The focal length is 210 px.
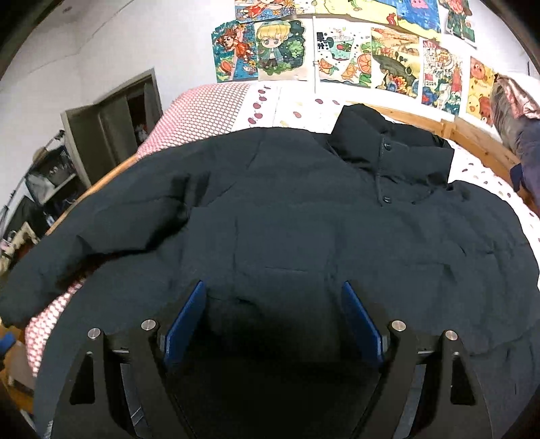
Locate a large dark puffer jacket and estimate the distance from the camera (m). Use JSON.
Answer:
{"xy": [304, 220], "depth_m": 0.186}

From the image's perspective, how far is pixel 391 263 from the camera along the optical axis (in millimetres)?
144

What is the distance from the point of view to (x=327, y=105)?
0.408 metres

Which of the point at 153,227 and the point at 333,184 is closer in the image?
the point at 153,227

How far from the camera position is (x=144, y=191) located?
15.8 cm

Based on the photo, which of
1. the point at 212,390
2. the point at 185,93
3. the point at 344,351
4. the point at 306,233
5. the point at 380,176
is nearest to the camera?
the point at 212,390

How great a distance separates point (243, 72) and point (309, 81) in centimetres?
35.7

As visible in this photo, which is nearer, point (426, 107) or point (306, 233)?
point (306, 233)

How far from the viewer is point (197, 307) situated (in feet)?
0.314

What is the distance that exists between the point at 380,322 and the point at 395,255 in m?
0.098

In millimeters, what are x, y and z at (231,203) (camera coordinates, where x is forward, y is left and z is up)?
(191, 37, 23)

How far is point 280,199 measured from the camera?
0.204 meters

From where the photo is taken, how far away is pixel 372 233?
16.6 cm

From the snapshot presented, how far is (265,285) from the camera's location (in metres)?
0.132

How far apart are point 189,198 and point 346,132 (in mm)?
245

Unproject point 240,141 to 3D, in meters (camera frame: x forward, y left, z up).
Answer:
(0.271, 0.044, 0.121)

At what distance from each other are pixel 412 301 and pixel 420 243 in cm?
6.1

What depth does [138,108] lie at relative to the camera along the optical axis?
1202mm
